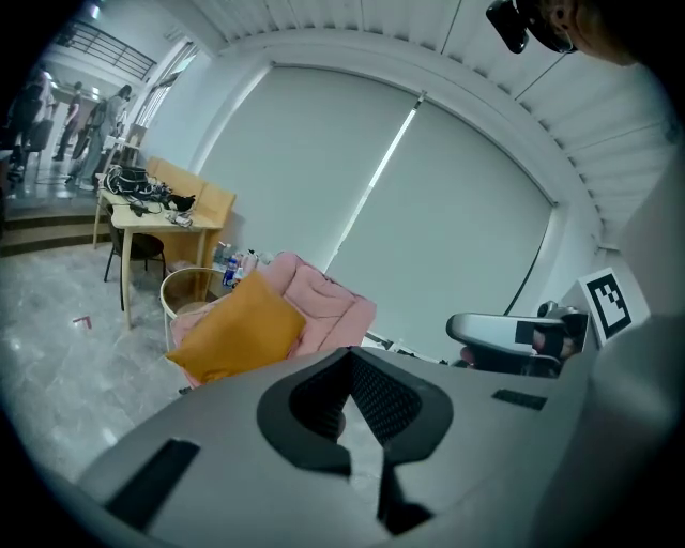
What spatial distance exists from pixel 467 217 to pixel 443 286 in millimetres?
594

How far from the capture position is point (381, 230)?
46.14 inches

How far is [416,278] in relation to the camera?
3.972ft

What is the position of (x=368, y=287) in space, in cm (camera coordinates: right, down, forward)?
(18.6, 12.4, 125.9)

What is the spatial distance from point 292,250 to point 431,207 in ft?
3.847

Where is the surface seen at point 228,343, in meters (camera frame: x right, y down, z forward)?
(-0.396, 0.243, 0.455)

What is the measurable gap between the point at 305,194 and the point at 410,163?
867 millimetres

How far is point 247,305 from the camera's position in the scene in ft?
1.929

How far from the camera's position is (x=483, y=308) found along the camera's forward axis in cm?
119.7

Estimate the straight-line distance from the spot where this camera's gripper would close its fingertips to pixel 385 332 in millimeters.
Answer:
1335

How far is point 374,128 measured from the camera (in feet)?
3.529

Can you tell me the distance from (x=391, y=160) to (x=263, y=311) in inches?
51.96

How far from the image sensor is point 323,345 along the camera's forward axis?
2.478ft

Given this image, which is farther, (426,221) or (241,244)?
(241,244)

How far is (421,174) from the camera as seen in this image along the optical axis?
1.073 m

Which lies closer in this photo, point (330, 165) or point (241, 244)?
point (330, 165)

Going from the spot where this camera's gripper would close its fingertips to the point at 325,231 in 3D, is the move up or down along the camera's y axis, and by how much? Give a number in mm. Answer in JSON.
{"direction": "up", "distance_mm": 377}

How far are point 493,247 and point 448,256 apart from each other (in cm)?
47.1

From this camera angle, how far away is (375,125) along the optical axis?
3.504 ft

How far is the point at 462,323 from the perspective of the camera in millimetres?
121

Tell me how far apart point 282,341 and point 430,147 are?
166.3cm

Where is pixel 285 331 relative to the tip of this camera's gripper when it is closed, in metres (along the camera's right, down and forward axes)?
(-0.273, 0.211, 0.559)

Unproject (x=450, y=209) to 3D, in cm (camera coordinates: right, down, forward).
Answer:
(82.2, -49.0, 109.4)

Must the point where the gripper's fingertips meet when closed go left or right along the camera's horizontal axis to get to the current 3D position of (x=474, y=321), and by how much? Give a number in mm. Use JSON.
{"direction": "right", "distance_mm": 103}
